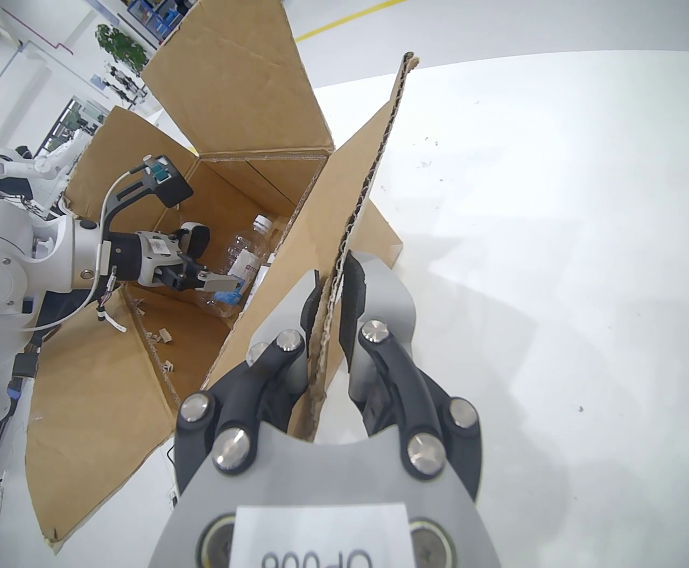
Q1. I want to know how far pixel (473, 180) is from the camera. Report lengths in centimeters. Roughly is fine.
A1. Approximately 29 centimeters

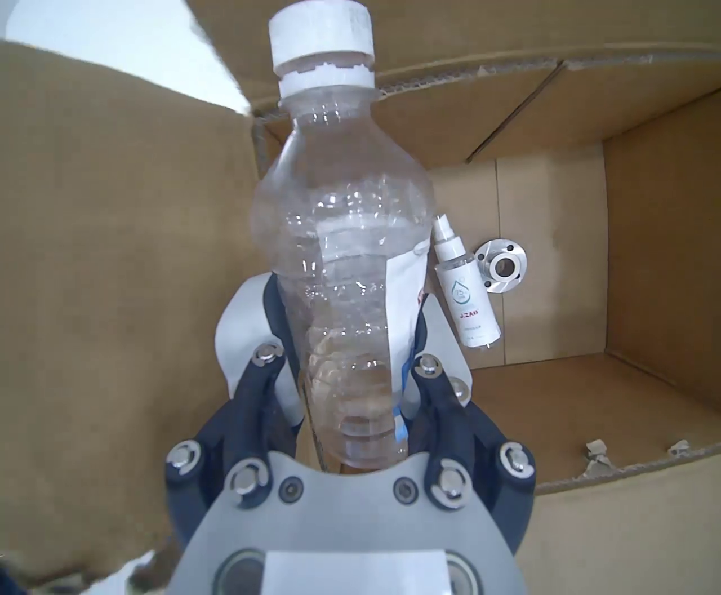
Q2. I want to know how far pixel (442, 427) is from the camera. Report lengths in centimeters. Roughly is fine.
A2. Approximately 7 centimeters

